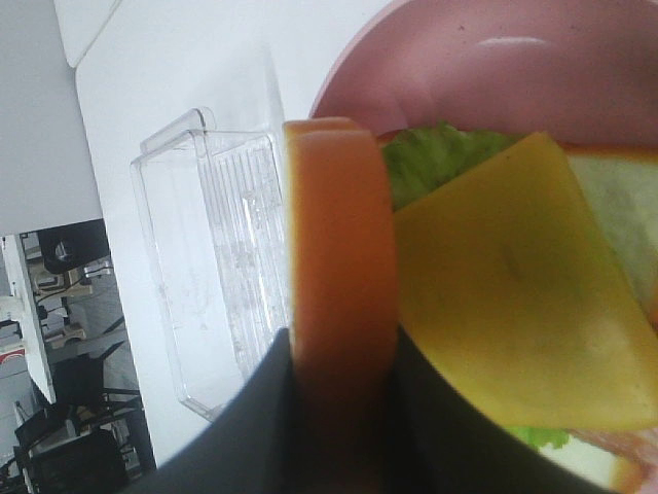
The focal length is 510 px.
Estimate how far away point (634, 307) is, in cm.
13.1
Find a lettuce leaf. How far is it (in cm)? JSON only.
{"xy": [426, 156], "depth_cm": 17.4}
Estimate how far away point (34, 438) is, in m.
2.846
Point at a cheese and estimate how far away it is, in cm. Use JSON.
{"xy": [519, 306], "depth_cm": 15.2}
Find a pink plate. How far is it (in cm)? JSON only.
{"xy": [562, 67], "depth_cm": 15.2}
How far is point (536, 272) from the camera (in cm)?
14.5
